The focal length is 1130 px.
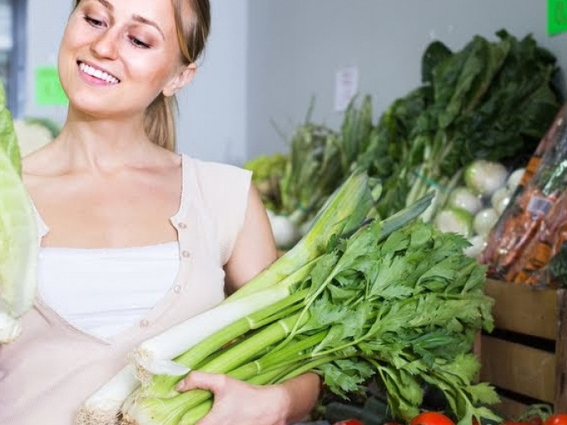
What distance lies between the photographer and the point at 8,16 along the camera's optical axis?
6.35 meters

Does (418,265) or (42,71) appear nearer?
(418,265)

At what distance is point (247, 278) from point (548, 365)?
2.56ft

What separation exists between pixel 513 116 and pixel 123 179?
5.15 ft

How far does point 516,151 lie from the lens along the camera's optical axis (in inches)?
133

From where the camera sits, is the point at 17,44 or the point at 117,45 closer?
the point at 117,45

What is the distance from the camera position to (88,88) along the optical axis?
1937 millimetres

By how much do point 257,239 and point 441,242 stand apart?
367mm

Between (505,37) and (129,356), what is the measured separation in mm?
2059

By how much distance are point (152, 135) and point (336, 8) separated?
2782 mm

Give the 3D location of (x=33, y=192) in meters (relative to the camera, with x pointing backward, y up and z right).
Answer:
(-2.06, 0.04, -0.46)

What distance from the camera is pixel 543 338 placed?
266 cm

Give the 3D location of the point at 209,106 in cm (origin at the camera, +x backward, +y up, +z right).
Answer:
(-632, 60, -41)

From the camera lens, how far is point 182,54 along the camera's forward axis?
6.84 feet

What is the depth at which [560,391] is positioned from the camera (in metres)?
2.49

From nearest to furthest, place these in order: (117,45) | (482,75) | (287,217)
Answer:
(117,45) < (482,75) < (287,217)

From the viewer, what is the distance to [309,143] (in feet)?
15.5

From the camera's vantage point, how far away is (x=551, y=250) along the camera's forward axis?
2794 mm

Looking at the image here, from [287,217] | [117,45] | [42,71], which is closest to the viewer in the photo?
[117,45]

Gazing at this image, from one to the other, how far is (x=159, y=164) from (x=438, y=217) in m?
1.41

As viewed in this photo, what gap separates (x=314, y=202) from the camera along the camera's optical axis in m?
4.48

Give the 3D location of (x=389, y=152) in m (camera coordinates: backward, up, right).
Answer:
(-3.95, 0.21, 0.37)

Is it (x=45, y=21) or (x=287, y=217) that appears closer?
(x=287, y=217)
